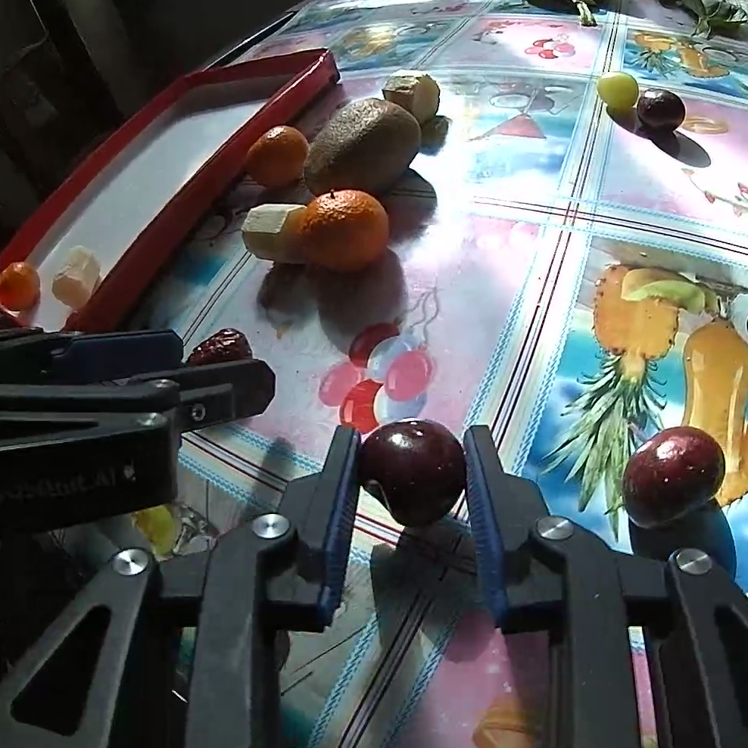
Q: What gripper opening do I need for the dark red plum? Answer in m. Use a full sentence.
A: The breadth of the dark red plum is about 0.027 m.
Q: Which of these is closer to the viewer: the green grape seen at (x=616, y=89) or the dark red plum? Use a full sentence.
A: Between the dark red plum and the green grape seen at (x=616, y=89), the nearer to the camera turns out to be the dark red plum.
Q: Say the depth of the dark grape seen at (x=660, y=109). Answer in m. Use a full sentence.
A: In camera coordinates, the dark grape seen at (x=660, y=109) has a depth of 0.201 m.
